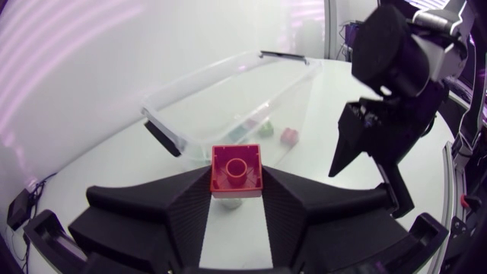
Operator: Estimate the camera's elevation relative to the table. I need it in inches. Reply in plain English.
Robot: It's 10.5 inches up.
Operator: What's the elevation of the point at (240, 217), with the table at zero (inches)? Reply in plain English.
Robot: It's 0.0 inches up.
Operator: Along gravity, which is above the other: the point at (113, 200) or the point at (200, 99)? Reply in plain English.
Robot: The point at (113, 200) is higher.
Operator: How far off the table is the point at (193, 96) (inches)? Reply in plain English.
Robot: It's 5.5 inches up.
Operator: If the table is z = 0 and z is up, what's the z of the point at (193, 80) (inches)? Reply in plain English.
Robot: Its height is 6.5 inches.
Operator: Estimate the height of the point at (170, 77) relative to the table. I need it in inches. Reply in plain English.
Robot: Its height is 3.9 inches.
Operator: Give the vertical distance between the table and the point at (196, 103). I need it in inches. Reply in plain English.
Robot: Its height is 4.8 inches.
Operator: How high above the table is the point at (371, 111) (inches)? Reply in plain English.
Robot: Its height is 7.3 inches.
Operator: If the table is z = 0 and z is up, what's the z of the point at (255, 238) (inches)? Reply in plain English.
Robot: It's 0.0 inches up.
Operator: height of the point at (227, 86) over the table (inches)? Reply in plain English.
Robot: It's 4.9 inches up.
